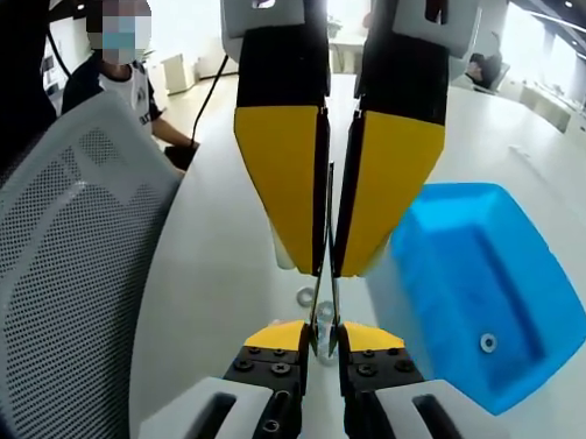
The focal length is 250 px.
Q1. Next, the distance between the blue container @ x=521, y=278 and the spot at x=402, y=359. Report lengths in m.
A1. 0.169

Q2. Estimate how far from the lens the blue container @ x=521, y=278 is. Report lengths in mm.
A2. 137

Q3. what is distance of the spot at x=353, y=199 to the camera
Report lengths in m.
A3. 0.060

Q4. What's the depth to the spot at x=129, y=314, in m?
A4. 0.180

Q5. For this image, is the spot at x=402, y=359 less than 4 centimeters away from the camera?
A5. no

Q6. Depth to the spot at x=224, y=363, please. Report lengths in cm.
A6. 13.8

